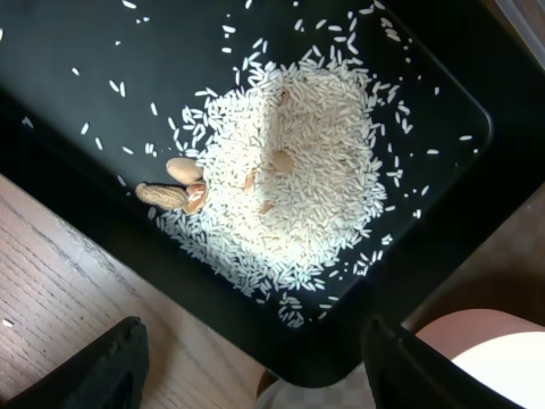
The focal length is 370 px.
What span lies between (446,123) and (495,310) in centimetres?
11.5

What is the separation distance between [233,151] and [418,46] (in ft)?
0.365

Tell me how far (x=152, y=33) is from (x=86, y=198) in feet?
0.294

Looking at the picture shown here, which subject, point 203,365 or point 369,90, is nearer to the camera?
point 369,90

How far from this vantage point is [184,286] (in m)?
0.187

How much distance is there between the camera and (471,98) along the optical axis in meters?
0.205

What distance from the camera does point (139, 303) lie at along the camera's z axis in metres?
0.219

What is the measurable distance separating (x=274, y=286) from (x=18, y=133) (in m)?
0.161

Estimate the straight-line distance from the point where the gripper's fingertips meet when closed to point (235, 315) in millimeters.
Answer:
111

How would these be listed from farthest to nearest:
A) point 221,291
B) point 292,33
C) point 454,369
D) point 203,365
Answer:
1. point 203,365
2. point 221,291
3. point 292,33
4. point 454,369

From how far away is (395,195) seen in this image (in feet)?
0.700

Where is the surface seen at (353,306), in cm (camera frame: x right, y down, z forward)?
(4.7, 6.0, 21.9)

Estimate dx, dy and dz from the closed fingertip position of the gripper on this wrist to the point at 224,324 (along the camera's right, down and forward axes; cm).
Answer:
(-1.9, 2.7, 9.2)

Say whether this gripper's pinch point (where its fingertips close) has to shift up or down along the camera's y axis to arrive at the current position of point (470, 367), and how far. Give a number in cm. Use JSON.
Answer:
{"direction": "down", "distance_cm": 4.7}

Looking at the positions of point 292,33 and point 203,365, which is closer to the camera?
point 292,33

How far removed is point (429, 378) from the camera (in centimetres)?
6.5

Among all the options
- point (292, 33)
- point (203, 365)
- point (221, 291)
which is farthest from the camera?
point (203, 365)

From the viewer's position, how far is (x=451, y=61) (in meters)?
0.193

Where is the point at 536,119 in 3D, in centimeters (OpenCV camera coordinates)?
(12.8, -4.1, 18.4)

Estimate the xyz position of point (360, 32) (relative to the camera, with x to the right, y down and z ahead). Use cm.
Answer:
(4.5, -8.8, 19.1)

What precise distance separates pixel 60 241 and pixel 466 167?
0.235m

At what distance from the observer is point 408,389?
0.073 m

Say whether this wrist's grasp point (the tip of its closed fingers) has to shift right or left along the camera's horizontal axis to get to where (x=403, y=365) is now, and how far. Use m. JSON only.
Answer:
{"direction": "right", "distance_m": 0.032}

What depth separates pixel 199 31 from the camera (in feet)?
0.600

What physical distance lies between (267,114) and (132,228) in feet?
0.307

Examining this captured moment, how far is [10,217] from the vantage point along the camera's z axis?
0.199 meters
